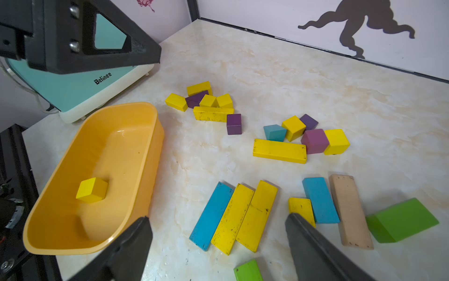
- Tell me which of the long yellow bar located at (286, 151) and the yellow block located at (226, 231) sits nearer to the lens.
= yellow block
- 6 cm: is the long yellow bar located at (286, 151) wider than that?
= no
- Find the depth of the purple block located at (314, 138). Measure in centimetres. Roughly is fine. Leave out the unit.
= 27
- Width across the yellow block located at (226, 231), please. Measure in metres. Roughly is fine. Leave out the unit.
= 0.03
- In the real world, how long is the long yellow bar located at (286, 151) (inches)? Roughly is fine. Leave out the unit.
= 4
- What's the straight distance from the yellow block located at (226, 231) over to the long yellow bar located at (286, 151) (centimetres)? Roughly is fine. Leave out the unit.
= 16
